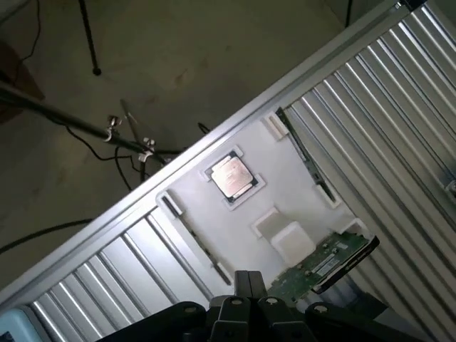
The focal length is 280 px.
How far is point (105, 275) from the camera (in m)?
0.365
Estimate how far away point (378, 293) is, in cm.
37.3
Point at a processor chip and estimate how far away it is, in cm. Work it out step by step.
Position in the image: (232, 177)
Opposite edges: (218, 160), (244, 193)
Size in pixels = sqrt((244 - 218)^2 + (193 - 160)^2) = 42 px
True size ≈ 5.3 cm
Distance from the camera = focal length * true size / size in pixels = 280 * 5.3 / 42 = 35.3 cm
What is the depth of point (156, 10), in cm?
127.5
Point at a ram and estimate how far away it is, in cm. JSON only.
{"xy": [194, 239], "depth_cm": 34.1}
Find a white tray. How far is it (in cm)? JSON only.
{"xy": [279, 179], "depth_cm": 36.7}
